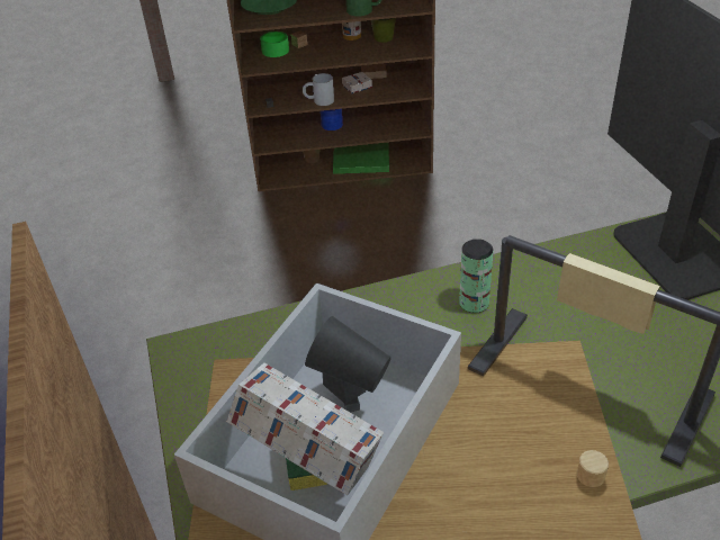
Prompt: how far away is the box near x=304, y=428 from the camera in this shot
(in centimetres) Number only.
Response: 108

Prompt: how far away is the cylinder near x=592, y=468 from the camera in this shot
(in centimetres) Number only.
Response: 115

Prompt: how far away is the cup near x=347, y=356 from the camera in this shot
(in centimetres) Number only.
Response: 119

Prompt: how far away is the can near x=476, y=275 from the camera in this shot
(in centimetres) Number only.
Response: 138

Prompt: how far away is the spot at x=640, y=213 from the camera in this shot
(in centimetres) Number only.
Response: 270

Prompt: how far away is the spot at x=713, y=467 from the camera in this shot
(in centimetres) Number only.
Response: 119

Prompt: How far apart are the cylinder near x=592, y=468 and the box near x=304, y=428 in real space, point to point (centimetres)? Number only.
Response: 42

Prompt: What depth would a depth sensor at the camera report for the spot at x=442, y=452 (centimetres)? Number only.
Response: 123

